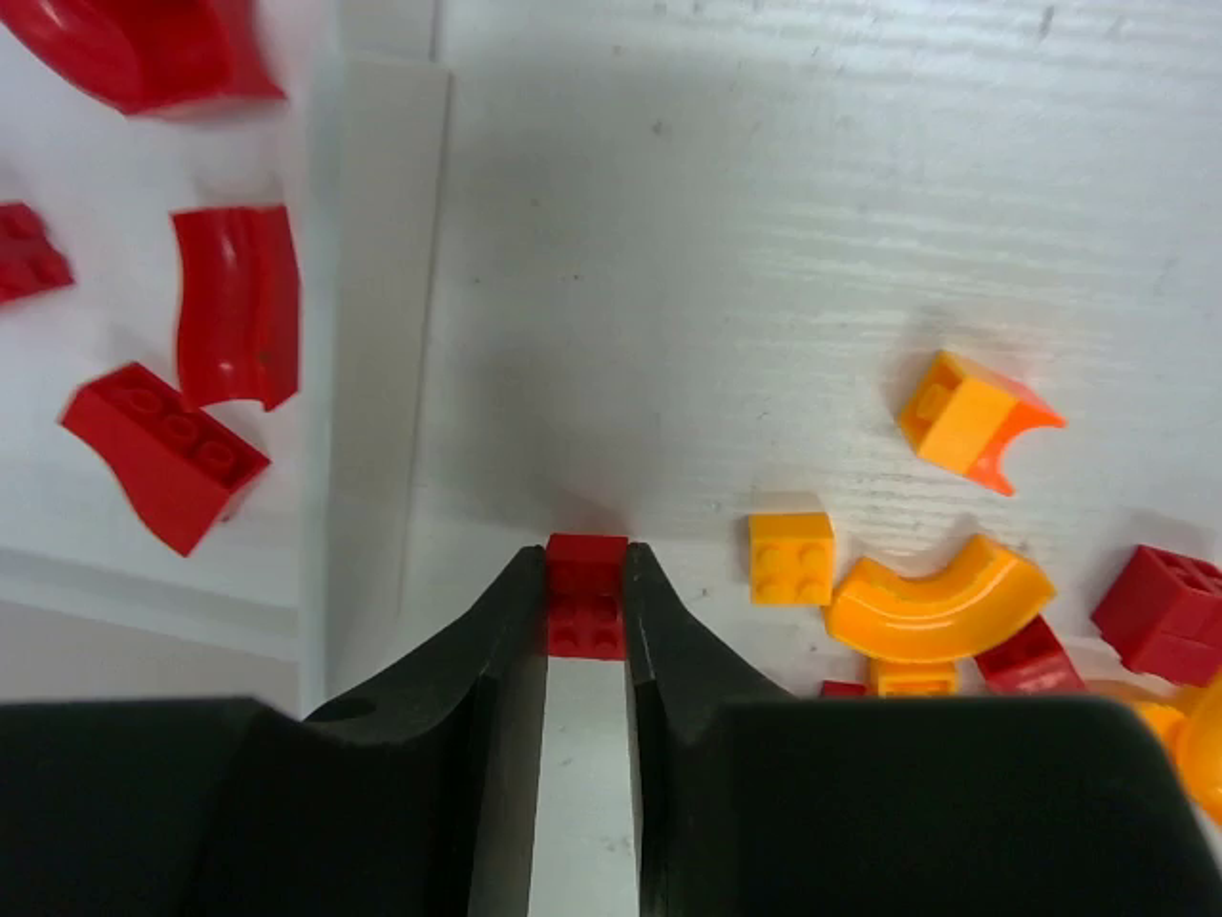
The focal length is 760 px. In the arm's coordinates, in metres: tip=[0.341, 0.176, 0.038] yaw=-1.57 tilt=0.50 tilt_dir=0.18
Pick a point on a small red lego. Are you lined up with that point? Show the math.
Small red lego: pixel (1159, 612)
Spot straight below the gripper: (588, 561)
Gap right in the image ≈ 0.108 m
Gap up in the image ≈ -0.006 m
Image right, in the arm's axes = (cos(yaw), sin(yaw)) = (cos(-1.57), sin(-1.57)) = (0.001, -1.000)
Image up, in the arm's axes = (-sin(yaw), cos(yaw)) = (1.000, 0.001)
Move = gap right × image right + gap up × image up = 0.108 × (0.001, -1.000) + (-0.006) × (1.000, 0.001) = (-0.006, -0.108) m
Target = tip + move = (0.341, 0.176) + (-0.006, -0.108) = (0.335, 0.068) m
Length of the move = √((-0.006)² + (-0.108)²) = 0.108 m
Lined up (within 0.02 m)? 0.108 ≥ 0.02, so no
